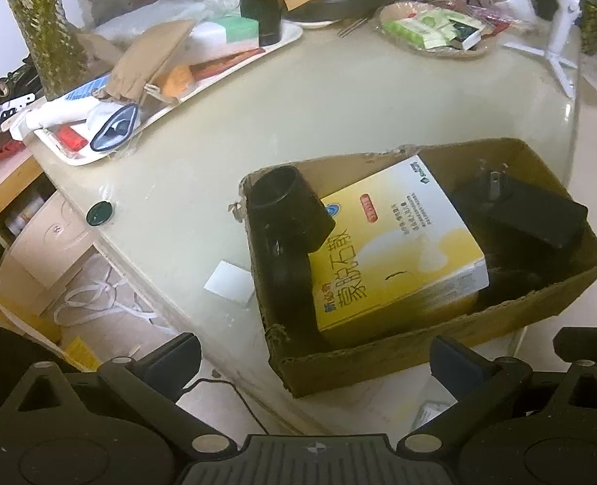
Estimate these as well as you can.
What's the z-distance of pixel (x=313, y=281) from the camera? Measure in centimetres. Looks like 21.8 centimetres.
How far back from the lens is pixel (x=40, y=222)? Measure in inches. It's roughly 25.2 inches from the lens.
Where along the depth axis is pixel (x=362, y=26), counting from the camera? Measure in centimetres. 57.9 centimetres.
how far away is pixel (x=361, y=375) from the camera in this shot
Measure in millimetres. Roughly 205 millimetres.
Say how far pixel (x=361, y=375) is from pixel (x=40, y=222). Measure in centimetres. Close to 75.8 centimetres.
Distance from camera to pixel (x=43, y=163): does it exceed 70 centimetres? no
